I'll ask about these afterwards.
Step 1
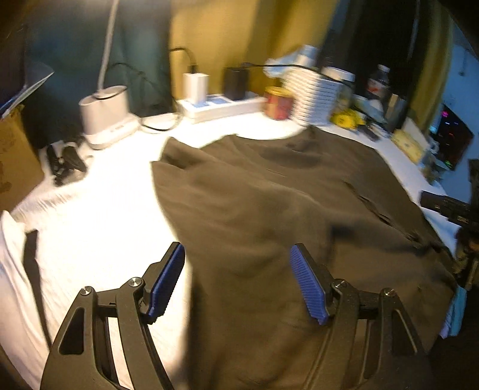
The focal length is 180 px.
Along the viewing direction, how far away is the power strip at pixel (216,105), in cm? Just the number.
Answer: 30.2
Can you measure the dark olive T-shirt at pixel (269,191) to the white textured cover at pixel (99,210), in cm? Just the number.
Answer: 18.1
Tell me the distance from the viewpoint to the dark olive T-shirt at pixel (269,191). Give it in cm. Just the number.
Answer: 16.4
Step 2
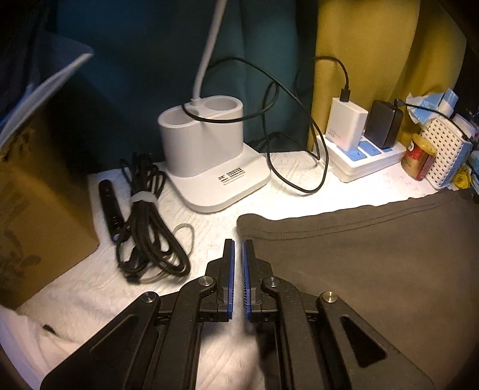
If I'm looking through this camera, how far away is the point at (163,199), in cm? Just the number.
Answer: 18.2
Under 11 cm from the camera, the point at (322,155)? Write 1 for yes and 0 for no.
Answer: 0
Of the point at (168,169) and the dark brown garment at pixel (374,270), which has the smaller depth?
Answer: dark brown garment at pixel (374,270)
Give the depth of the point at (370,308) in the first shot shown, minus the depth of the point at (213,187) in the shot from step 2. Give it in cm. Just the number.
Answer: -12.6
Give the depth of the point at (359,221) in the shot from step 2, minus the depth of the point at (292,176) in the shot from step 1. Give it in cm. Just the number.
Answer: -7.6
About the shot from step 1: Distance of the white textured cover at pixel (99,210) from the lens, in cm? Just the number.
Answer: 15.9
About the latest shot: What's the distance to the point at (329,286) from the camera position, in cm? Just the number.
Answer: 11.4
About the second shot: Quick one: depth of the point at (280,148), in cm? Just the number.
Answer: 24.0
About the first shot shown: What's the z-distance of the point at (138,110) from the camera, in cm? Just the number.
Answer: 28.9
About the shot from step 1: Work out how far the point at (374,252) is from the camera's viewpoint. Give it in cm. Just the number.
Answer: 17.7
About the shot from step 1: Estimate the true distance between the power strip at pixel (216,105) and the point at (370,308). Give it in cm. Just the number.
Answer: 34.3
